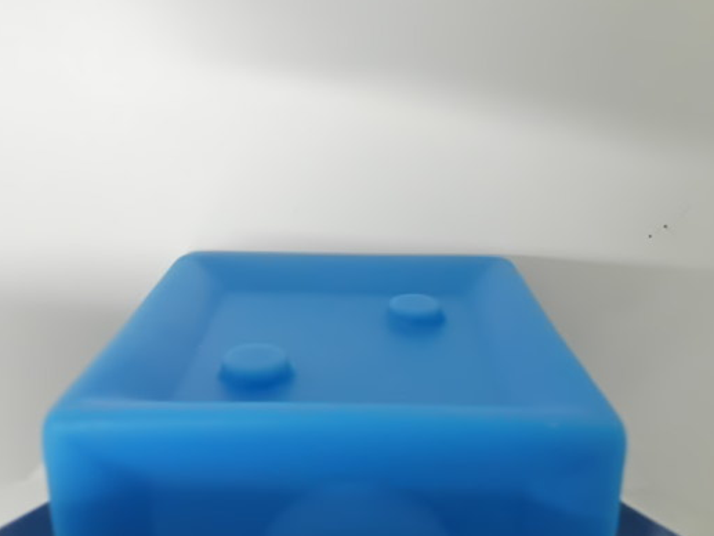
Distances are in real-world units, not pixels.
1. How far is pixel (177, 325) to pixel (21, 102)?
1.8 in.
2. Looking at this photo, what's the depth of pixel (543, 376)?
3.1 in.
3. what is distance of pixel (312, 35) to the camera
4.0 in.
4. From the camera, how far is pixel (18, 457)?
4.9 in.
5. In this image, which is closer: pixel (177, 325) or pixel (564, 196)?
Pixel (177, 325).
